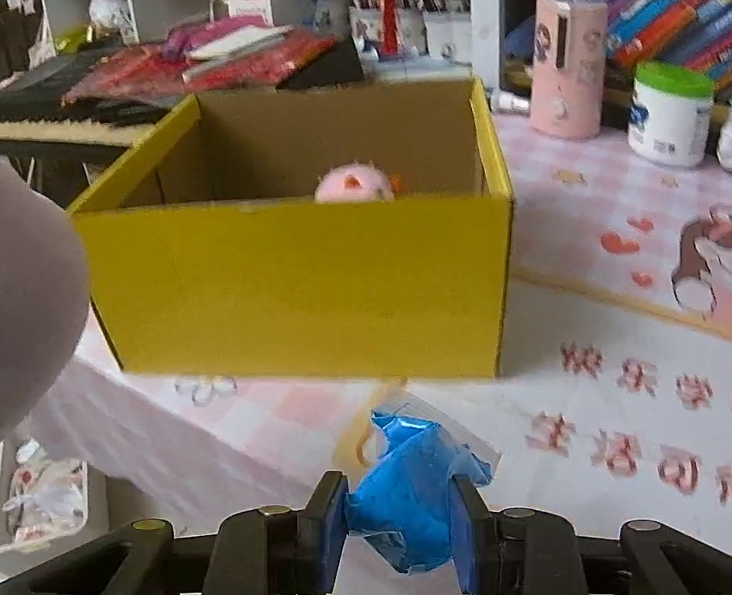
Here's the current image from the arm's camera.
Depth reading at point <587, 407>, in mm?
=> 300
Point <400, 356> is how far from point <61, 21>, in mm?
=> 1440
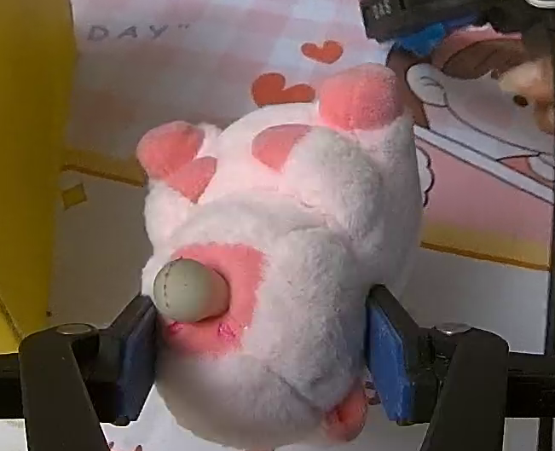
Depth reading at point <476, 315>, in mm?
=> 247
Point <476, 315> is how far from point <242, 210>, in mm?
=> 147
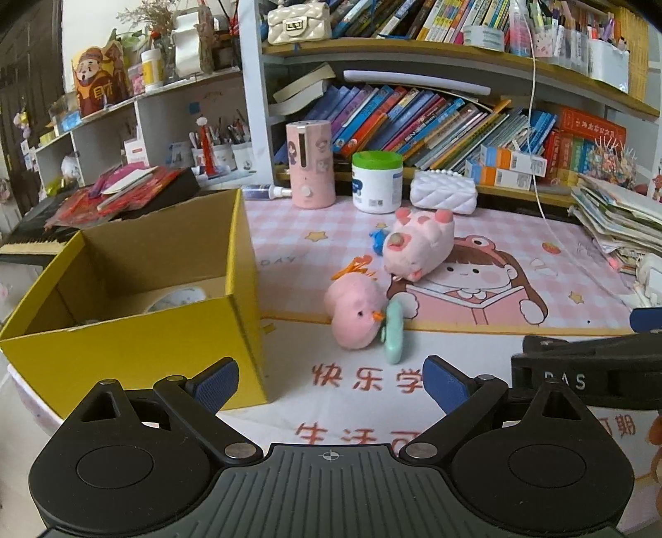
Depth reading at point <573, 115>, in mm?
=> 465
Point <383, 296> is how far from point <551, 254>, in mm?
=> 337
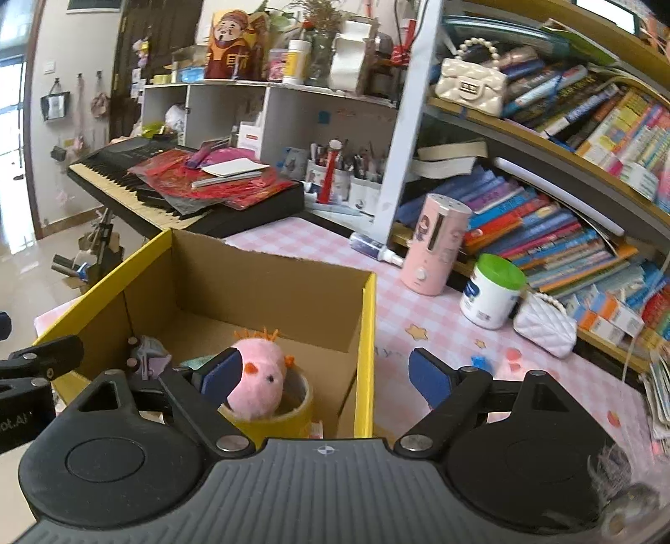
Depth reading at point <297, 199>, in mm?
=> 712
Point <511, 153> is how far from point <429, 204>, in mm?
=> 250
